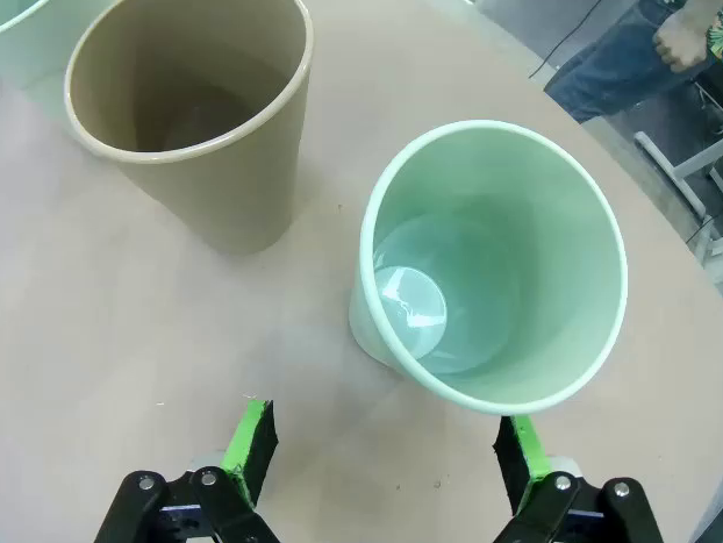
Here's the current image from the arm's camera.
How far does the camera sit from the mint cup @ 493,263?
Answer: roughly 19.4 centimeters
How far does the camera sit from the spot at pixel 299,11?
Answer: roughly 12.0 centimeters
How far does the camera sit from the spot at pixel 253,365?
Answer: roughly 25.0 centimeters
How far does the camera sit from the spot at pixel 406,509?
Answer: roughly 24.4 centimeters
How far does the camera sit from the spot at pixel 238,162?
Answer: roughly 12.0 centimeters
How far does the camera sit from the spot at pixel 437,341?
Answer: roughly 25.5 centimeters
